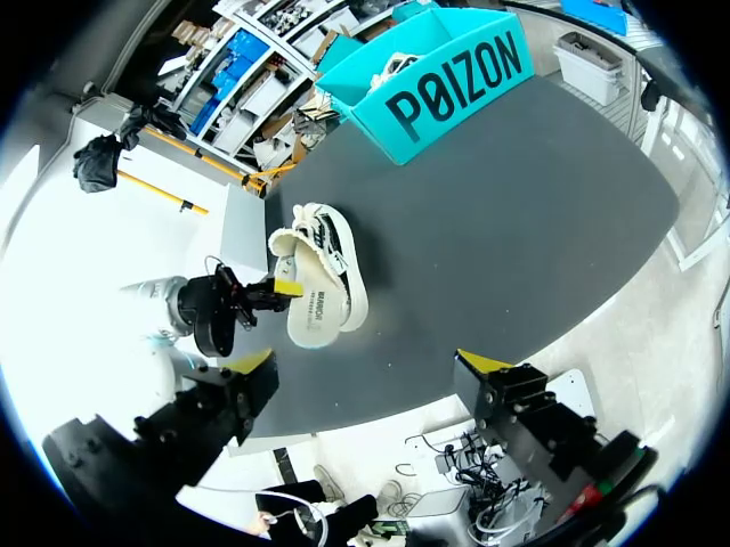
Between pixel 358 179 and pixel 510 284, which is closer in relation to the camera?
pixel 510 284

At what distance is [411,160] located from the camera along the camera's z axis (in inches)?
15.96

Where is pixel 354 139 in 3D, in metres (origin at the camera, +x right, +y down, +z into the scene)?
(-0.030, -0.326, 0.530)

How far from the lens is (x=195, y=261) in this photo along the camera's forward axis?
25.40 inches

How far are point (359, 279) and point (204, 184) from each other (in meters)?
2.28

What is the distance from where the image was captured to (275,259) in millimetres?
569

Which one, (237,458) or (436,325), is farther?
(237,458)

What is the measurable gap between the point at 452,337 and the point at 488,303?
0.211 ft

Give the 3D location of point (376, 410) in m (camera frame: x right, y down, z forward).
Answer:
(0.016, 0.208, 0.315)

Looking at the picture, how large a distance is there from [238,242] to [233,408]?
1.820ft

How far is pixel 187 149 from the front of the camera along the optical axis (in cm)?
143.7

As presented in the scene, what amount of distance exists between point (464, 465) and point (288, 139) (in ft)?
9.27

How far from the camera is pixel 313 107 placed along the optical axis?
1.60 m

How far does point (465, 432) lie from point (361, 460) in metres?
0.70

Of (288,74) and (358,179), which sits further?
(288,74)

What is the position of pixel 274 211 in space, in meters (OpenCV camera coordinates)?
(-0.266, -0.175, 0.646)

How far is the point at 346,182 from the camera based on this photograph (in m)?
0.49

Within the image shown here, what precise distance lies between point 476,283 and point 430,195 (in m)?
0.16

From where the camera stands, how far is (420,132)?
1.182 feet

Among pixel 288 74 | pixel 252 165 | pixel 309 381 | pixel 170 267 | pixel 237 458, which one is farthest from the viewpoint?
pixel 252 165

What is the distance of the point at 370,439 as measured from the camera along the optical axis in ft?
3.50

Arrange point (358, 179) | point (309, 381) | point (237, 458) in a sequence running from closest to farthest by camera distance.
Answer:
point (309, 381) < point (358, 179) < point (237, 458)

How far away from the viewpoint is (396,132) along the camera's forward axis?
34.8 centimetres
